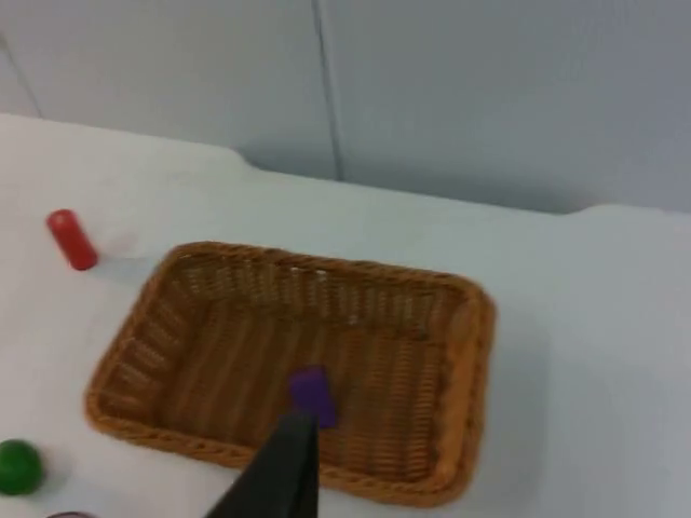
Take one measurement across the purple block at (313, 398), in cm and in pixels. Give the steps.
Real size ≈ 3.1 cm
Edge pixels: (293, 404), (330, 394)
Size in the image = √((330 − 293)² + (404 − 394)²) = 38 px
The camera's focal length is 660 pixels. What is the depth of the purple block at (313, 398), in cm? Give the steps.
Distance from the camera = focal length × real size ÷ size in the image = 660 × 3.1 ÷ 38 = 53.8 cm
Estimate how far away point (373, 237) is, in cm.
67.7
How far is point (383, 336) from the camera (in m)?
0.584
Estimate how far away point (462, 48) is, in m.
0.599
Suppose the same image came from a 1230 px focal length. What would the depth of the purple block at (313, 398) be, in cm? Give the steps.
Distance from the camera = focal length × real size ÷ size in the image = 1230 × 3.1 ÷ 38 = 100.3 cm
